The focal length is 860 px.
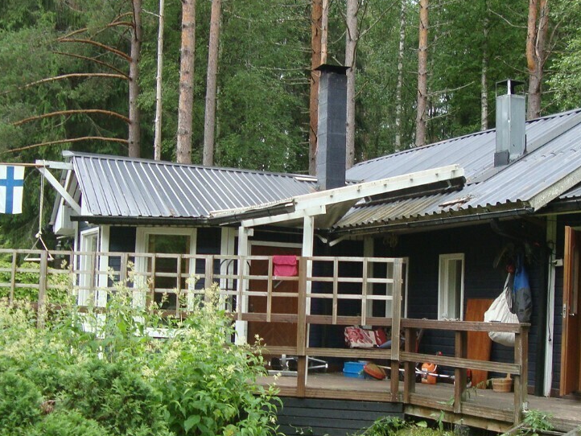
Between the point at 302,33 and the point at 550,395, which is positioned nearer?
the point at 550,395

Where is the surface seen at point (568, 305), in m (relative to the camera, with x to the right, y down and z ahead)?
(3.32, 1.04, 10.06)

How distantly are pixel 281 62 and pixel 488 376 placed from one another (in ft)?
58.3

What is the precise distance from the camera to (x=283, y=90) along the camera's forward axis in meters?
27.6

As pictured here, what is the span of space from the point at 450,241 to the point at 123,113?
55.5 feet

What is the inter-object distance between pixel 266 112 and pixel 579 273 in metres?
16.5

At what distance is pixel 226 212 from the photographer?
1269cm

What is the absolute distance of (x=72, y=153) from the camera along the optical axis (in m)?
16.2

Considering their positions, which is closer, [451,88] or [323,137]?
[323,137]

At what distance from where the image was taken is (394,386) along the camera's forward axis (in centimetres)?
1028

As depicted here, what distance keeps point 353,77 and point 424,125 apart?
7.81 feet

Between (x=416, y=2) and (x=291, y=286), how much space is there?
54.3 feet

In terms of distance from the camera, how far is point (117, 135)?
28231mm

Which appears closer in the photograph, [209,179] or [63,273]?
[63,273]

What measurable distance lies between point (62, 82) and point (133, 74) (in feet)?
8.26

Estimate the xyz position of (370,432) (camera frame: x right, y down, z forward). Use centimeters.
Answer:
(95, 254, 996)

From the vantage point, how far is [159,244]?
49.1 ft

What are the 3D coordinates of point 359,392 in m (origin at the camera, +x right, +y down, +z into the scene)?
(0.84, 2.14, 10.32)

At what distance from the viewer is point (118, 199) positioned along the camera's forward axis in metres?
14.2

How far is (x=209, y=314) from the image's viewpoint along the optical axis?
30.4ft

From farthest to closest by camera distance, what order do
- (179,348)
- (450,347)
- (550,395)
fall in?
(450,347), (550,395), (179,348)

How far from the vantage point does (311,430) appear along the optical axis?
1029 cm

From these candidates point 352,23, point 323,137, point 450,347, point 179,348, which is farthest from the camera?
point 352,23
